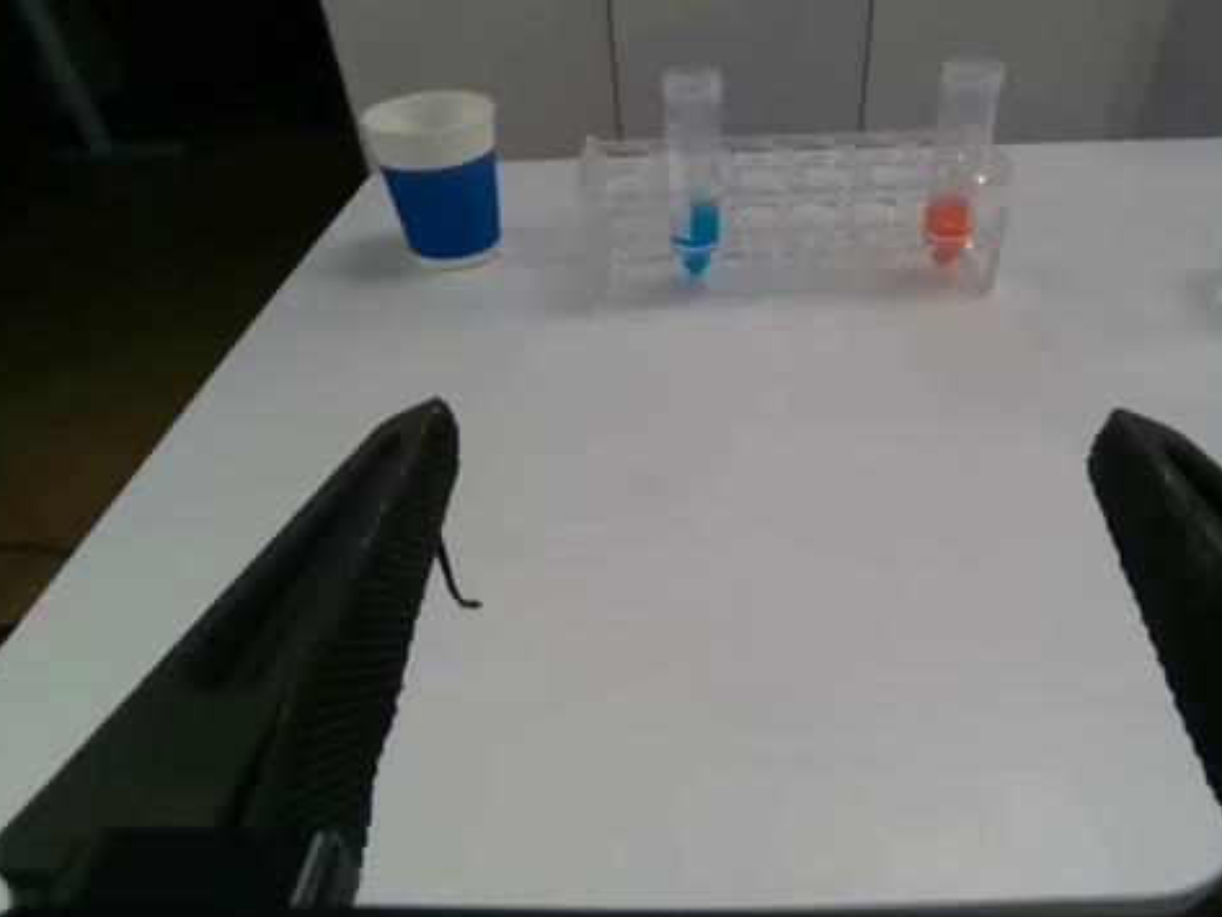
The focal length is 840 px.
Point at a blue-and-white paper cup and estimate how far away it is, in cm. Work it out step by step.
Location: (437, 215)
Endpoints: (426, 94), (436, 267)
Span in pixels = sqrt((436 - 426)^2 + (267 - 94)^2) = 173 px
True span: about 10.6 cm
Distance from the camera = focal length * true span / span in pixels = 840 * 10.6 / 173 = 51.5 cm
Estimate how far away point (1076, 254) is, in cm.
52.0
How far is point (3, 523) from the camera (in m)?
1.477
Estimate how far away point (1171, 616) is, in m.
0.095
